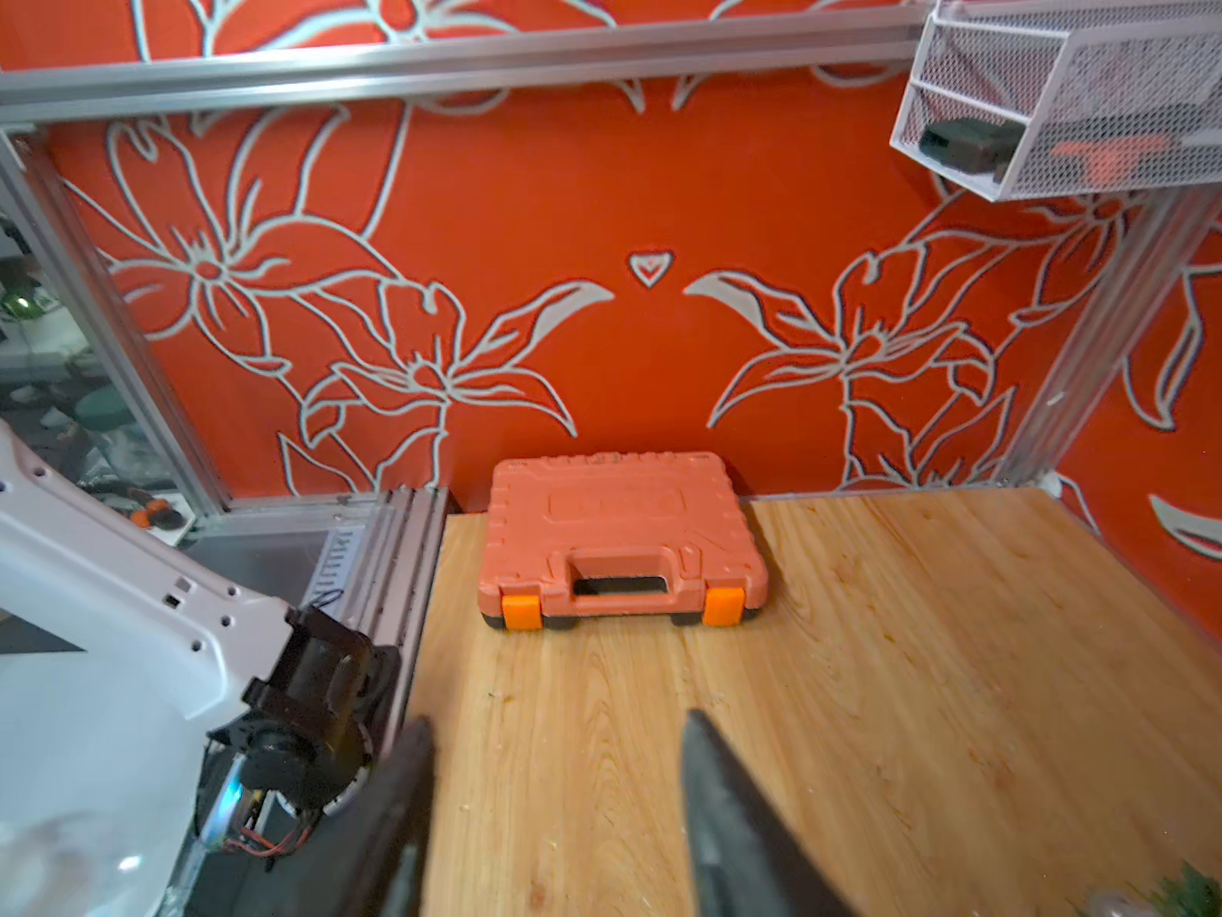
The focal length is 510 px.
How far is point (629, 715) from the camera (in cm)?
43.4
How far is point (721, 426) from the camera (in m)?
0.62
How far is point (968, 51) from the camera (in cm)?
35.3
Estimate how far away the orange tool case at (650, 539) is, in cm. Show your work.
True size: about 26.2 cm
Edges: (487, 543), (752, 537)
Size in pixels = sqrt((752 - 487)^2 + (543 - 537)^2) = 265 px
Distance from the camera = focal length * true size / size in pixels = 510 * 26.2 / 265 = 50.4 cm
